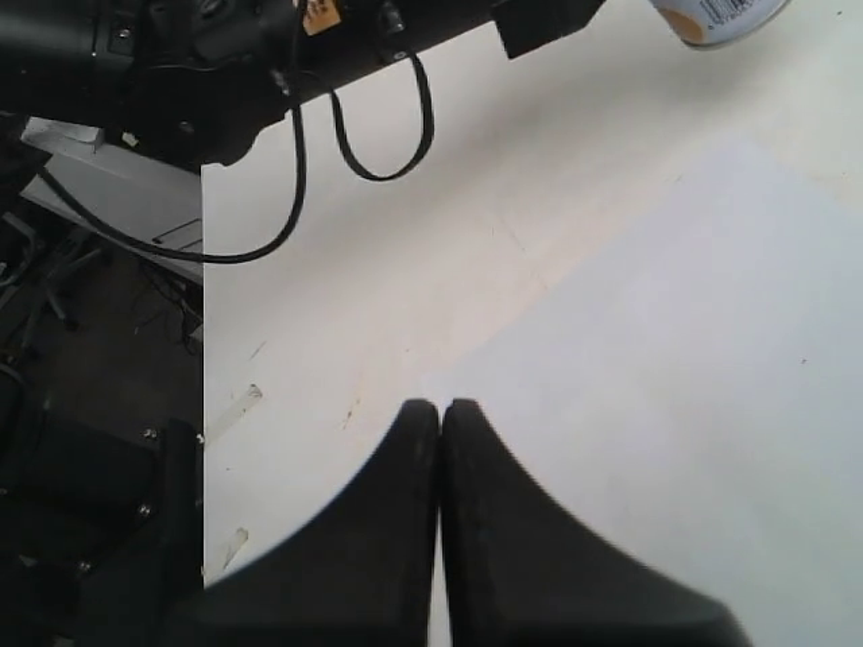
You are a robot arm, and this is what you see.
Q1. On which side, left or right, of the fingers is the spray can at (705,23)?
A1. Right, that's it.

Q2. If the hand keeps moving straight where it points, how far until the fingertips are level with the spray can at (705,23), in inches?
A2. It's 8.8 inches.

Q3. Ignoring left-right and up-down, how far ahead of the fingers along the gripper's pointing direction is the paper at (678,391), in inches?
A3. It's 5.9 inches.

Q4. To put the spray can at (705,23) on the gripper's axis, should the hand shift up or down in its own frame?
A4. Move up.

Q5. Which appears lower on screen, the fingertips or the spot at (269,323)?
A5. The fingertips are lower in the shot.

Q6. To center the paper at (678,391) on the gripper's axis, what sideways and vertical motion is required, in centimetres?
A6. Shift 10.6 centimetres to the right and 6.4 centimetres down.

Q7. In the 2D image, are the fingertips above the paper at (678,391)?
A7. No.

